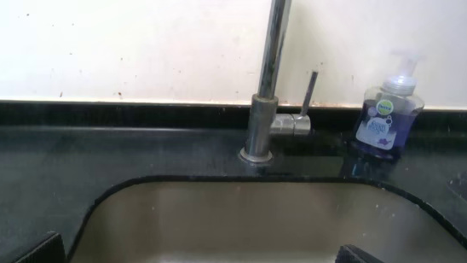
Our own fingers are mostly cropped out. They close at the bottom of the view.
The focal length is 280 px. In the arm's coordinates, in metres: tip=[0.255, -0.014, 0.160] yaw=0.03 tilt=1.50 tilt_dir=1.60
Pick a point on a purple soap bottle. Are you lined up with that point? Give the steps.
Purple soap bottle: at (389, 115)
Where the gripper would land if lowered vertically: below the image
Gap right in the image ~ 0.277 m
Gap up in the image ~ 0.323 m
Image right, in the arm's axes = (cos(yaw), sin(yaw)) = (cos(0.03), sin(0.03)) = (1.000, 0.030)
Image up, in the arm's axes = (-sin(yaw), cos(yaw)) = (-0.030, 1.000)
Move = gap right * image right + gap up * image up = 0.277 * (1.000, 0.030) + 0.323 * (-0.030, 1.000) = (0.267, 0.331) m
Target = tip + move = (0.255, -0.014) + (0.267, 0.331) = (0.522, 0.317) m
Length of the move = sqrt(0.267**2 + 0.331**2) = 0.425 m
Lined up (within 0.02 m)? 0.425 >= 0.02, so no
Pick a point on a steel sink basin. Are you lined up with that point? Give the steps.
Steel sink basin: at (209, 248)
Where the gripper would land if lowered vertically: below the image
Gap right in the image ~ 0.011 m
Gap up in the image ~ 0.244 m
Image right, in the arm's axes = (cos(yaw), sin(yaw)) = (cos(0.03), sin(0.03)) = (1.000, 0.030)
Image up, in the arm's axes = (-sin(yaw), cos(yaw)) = (-0.030, 1.000)
Move = gap right * image right + gap up * image up = 0.011 * (1.000, 0.030) + 0.244 * (-0.030, 1.000) = (0.004, 0.244) m
Target = tip + move = (0.255, -0.014) + (0.004, 0.244) = (0.259, 0.230) m
Length of the move = sqrt(0.004**2 + 0.244**2) = 0.244 m
Lined up (within 0.02 m)? 0.244 >= 0.02, so no
